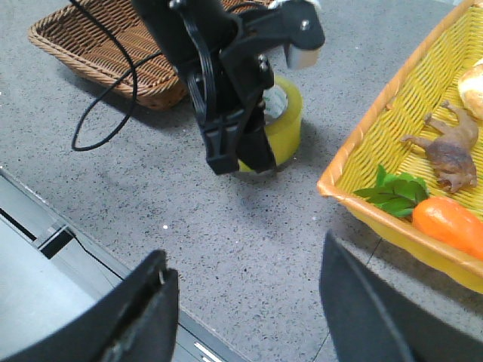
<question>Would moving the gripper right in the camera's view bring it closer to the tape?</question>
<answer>yes</answer>
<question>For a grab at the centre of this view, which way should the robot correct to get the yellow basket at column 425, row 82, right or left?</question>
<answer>right</answer>
